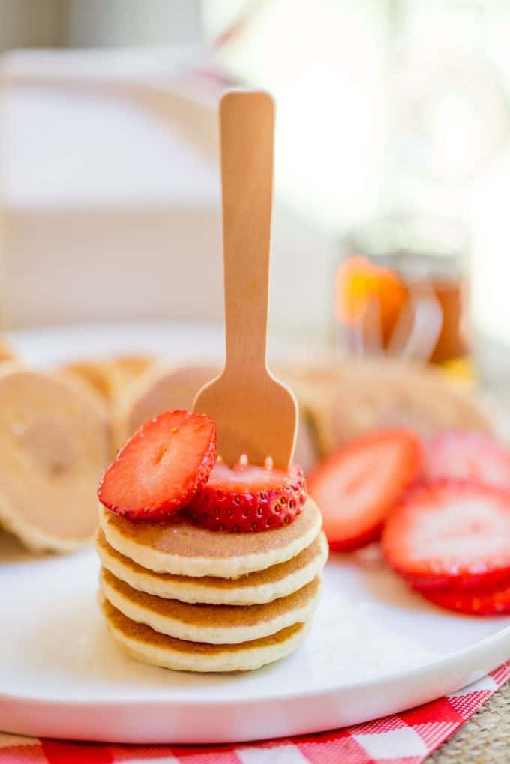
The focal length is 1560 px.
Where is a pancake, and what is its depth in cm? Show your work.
Location: (220, 587)
Opposite edges: (105, 567), (311, 578)
Size in the image = √((311 − 105)² + (578 − 567)²) = 206 px
True size ≈ 5.2 cm
Depth = focal length × true size / size in the image = 1560 × 5.2 / 206 = 39.4 cm
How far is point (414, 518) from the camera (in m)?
0.46
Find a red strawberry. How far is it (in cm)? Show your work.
Location: (248, 498)
Opposite edges: (183, 510), (304, 490)
Size in the image = √((304 − 183)² + (510 − 490)²) = 123 px
True size ≈ 3.1 cm
Depth = focal length × true size / size in the image = 1560 × 3.1 / 123 = 39.3 cm
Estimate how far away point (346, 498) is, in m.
0.49
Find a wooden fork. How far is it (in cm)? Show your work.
Location: (245, 293)
Opposite edges: (245, 91), (251, 461)
Size in the image = √((251 − 245)² + (461 − 91)²) = 370 px
True size ≈ 9.6 cm
Depth = focal length × true size / size in the image = 1560 × 9.6 / 370 = 40.5 cm
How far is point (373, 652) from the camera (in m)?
0.41
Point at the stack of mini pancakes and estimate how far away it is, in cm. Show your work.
Location: (208, 590)
Opposite edges: (101, 590), (319, 588)
Size in the image = √((319 − 101)² + (590 − 588)²) = 218 px
True size ≈ 5.5 cm
Depth = focal length × true size / size in the image = 1560 × 5.5 / 218 = 39.4 cm
